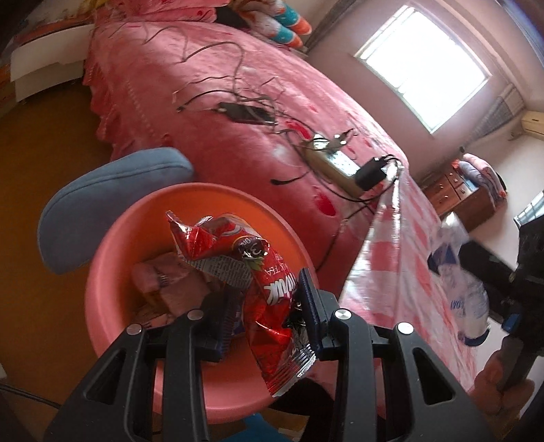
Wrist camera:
| the crumpled red wrapper located at (259, 283) distance from lens | 89 mm |
| the blue cushion located at (111, 190) camera depth | 182 mm |
| estimated depth of the black adapter located at (371, 174) | 399 mm |
| viewer distance to the pink checked cloth located at (410, 245) | 250 mm |
| depth reading for the spot at (224, 134) | 328 mm |
